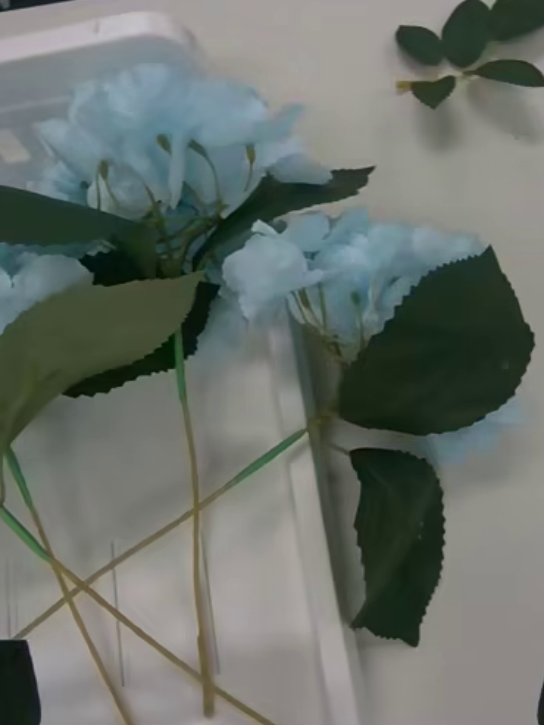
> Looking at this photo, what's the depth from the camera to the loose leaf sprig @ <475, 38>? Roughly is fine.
It's 38 centimeters away.
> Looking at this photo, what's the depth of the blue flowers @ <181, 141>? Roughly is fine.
It's 25 centimeters away.
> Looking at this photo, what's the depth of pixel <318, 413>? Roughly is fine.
It's 33 centimeters away.
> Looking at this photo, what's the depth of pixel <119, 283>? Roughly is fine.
It's 26 centimeters away.
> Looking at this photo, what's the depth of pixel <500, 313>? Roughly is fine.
It's 24 centimeters away.
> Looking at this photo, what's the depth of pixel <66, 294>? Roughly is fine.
It's 22 centimeters away.
